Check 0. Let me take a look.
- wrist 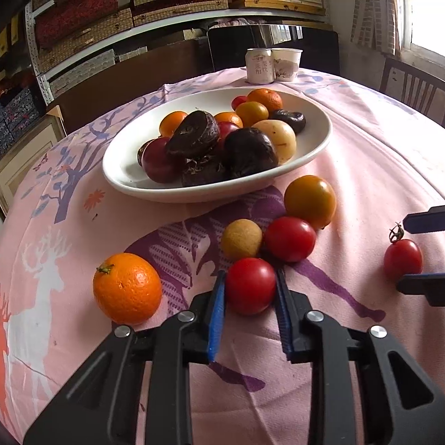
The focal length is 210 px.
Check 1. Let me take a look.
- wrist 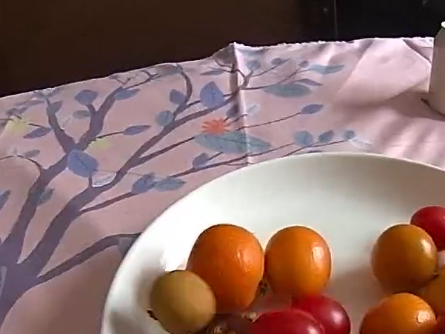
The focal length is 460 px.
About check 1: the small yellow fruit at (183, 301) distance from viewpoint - 20 cm.
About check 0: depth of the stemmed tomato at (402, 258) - 10 cm.
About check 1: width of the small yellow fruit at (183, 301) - 3 cm.
